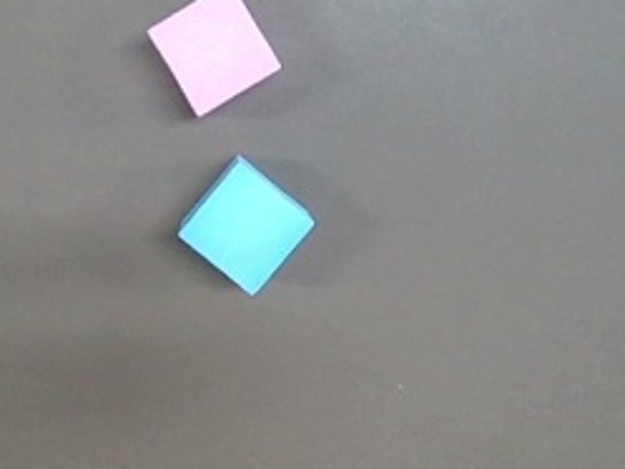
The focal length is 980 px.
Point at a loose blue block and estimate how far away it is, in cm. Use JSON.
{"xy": [242, 226], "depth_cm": 59.5}
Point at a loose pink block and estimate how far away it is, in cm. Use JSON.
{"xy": [212, 51], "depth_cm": 58.8}
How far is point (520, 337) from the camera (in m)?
0.65
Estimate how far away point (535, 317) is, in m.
0.65
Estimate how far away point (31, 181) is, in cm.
65.5
